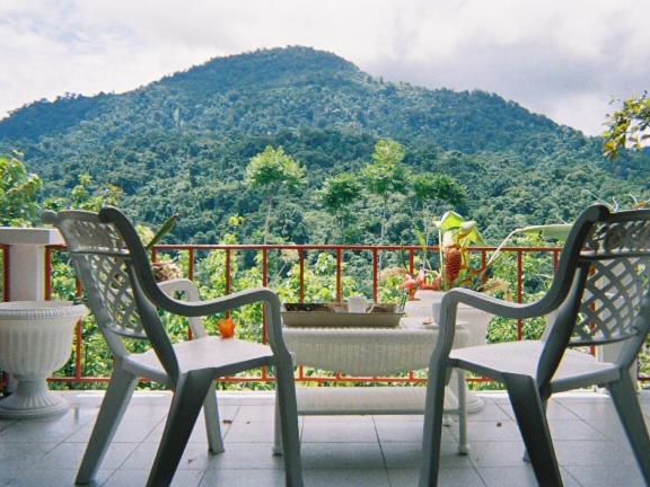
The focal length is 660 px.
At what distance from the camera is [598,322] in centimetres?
186

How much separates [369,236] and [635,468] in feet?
45.6

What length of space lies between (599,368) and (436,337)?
62 centimetres

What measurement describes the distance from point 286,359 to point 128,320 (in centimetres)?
51

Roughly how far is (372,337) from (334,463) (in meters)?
0.50

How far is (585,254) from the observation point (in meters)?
1.68

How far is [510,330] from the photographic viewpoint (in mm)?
11057

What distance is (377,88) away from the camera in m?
19.9

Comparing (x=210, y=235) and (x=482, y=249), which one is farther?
(x=210, y=235)

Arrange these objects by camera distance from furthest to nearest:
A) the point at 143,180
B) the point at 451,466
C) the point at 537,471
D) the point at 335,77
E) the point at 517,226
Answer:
the point at 335,77 → the point at 143,180 → the point at 517,226 → the point at 451,466 → the point at 537,471

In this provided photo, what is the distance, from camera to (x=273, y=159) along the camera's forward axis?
577 inches

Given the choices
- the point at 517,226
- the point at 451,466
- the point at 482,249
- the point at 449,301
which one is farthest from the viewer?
the point at 517,226

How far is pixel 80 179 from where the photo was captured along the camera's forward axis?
13.4 m

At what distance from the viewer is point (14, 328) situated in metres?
3.04

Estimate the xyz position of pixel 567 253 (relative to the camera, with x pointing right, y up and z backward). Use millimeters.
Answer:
(612, -24, -1657)

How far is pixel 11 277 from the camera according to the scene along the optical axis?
350 cm

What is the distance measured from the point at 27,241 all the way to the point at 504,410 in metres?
2.57

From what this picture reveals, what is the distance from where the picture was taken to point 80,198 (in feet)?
41.6

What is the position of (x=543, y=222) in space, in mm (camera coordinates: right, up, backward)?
(3931, 376, -11797)

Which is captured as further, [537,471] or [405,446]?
[405,446]

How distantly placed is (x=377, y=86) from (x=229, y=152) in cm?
568

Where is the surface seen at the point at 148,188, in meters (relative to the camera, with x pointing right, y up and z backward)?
(-3.91, 1.21, -14.63)

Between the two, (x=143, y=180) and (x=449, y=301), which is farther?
(x=143, y=180)
